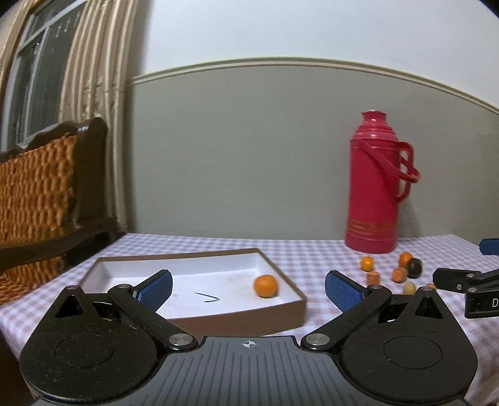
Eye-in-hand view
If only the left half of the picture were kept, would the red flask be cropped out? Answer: Yes.
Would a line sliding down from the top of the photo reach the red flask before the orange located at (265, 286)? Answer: Yes.
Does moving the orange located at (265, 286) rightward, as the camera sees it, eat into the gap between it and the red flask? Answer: Yes.
